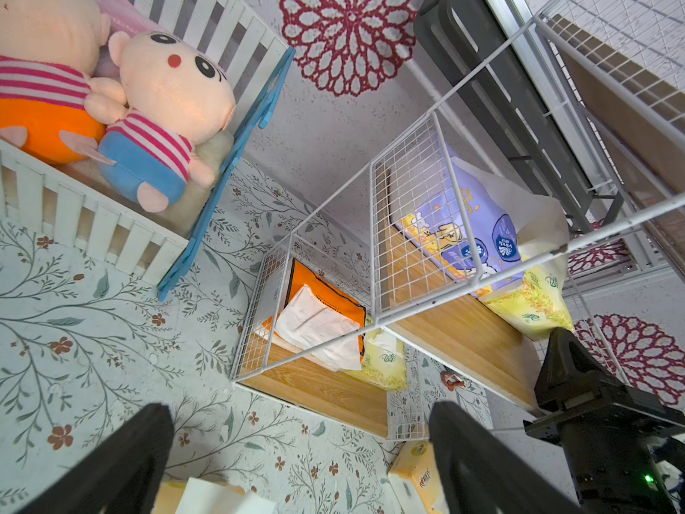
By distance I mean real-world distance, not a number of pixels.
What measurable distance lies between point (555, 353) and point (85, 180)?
52.3cm

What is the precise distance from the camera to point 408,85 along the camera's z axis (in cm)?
47.9

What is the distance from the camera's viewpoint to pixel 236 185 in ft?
1.604

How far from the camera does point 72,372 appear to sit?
0.812ft

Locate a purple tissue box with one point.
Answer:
[463, 222]

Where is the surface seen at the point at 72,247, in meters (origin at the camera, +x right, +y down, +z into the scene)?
(-0.297, -0.010, 0.282)

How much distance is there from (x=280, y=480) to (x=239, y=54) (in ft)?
1.703

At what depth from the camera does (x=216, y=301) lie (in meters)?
0.381

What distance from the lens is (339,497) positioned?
39.9 cm

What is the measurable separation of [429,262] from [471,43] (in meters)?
0.267

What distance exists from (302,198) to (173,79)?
0.369 metres

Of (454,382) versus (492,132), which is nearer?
(492,132)

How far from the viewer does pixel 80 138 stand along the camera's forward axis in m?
0.242

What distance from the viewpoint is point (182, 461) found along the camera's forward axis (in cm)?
28.5

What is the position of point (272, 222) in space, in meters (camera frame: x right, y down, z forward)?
(-0.132, -0.058, 0.514)

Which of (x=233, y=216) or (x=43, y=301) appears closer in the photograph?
(x=43, y=301)

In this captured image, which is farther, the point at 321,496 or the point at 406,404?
the point at 406,404

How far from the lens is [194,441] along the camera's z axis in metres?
0.300
